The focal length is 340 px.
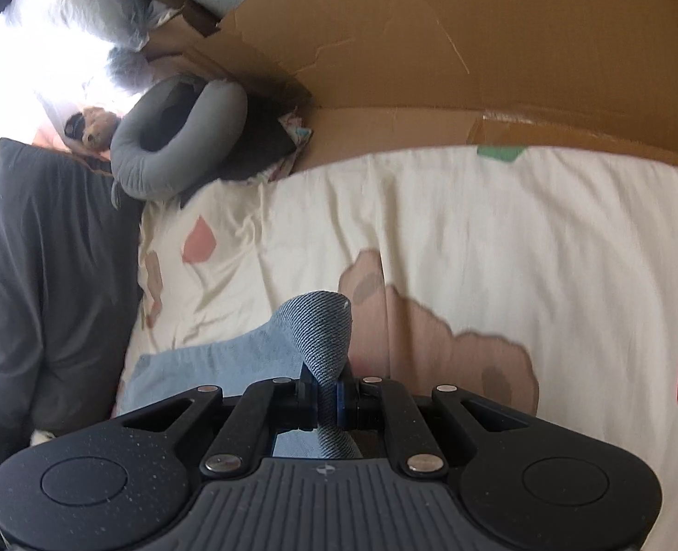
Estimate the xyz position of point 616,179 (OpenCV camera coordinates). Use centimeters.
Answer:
(19.3, -6.8, 17.5)

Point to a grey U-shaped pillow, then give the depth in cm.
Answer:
[165,154], 46.6 cm

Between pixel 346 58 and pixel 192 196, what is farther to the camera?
pixel 192 196

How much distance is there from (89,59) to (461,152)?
2.220 feet

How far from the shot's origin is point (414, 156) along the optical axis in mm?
311

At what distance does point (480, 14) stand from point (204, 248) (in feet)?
1.424

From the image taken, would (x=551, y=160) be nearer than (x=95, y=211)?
Yes

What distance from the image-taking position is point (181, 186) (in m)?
0.490

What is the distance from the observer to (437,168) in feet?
0.943

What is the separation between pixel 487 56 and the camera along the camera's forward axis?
0.744ft

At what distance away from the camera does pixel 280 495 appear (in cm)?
4.8

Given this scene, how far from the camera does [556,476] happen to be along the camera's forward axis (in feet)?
0.154

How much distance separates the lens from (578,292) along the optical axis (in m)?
0.177

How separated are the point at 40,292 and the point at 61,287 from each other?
57 mm

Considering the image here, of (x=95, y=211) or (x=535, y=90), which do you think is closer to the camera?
(x=535, y=90)

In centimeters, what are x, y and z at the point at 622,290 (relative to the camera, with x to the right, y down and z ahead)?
(17.2, 0.7, 15.6)

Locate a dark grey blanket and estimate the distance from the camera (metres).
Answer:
[45, 269], 0.511 metres

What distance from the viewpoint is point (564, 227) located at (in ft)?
0.644

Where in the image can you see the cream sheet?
(470, 246)

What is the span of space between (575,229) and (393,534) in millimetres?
223
